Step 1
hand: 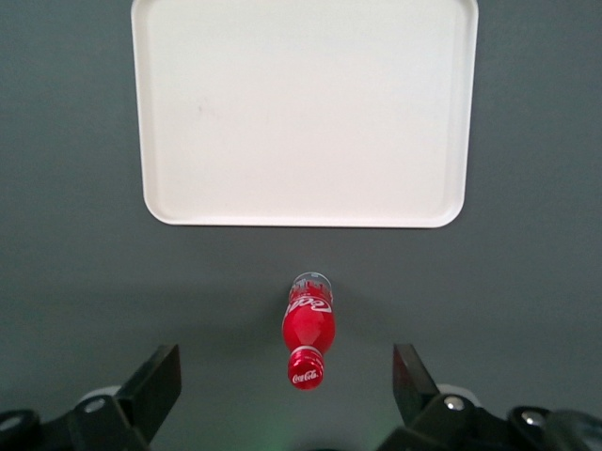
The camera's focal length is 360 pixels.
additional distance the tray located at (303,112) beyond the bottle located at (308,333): 10.3 cm
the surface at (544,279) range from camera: 44.5 cm
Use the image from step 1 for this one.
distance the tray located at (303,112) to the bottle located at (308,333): 24.5 cm
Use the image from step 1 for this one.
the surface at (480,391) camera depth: 47.3 cm
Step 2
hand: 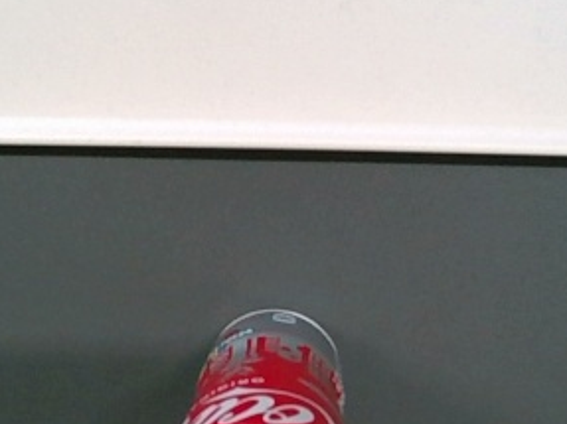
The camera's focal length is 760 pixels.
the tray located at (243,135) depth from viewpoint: 27.8 cm
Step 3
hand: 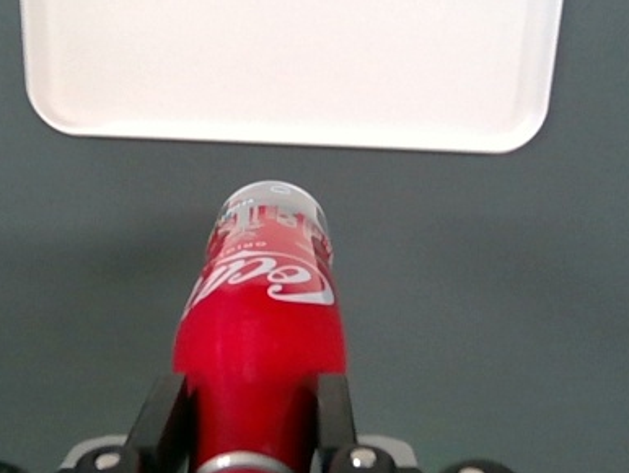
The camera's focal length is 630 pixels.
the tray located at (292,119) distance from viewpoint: 46.9 cm
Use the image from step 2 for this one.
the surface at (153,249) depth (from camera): 28.4 cm
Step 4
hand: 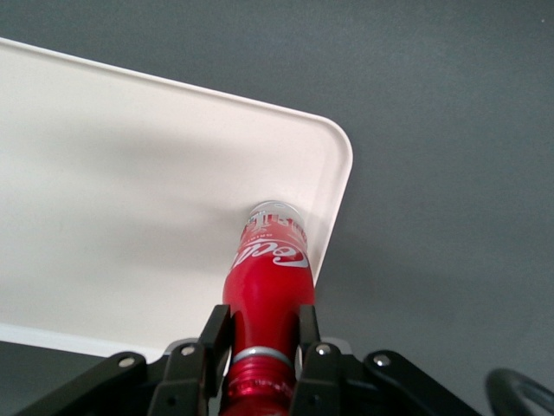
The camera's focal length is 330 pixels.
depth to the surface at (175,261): 29.5 cm
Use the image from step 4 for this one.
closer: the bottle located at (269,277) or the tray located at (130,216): The bottle
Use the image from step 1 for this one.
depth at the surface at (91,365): 47.6 cm
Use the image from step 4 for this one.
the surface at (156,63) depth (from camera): 24.1 cm
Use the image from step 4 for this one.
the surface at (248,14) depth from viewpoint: 23.4 cm
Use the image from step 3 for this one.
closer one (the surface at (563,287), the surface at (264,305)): The surface at (264,305)
